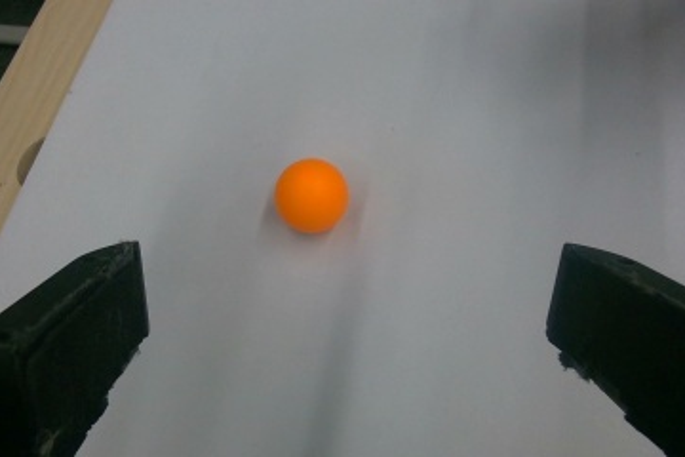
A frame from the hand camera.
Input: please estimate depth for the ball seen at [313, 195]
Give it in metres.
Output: 0.213 m.
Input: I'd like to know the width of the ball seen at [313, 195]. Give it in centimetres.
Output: 3.9 cm.
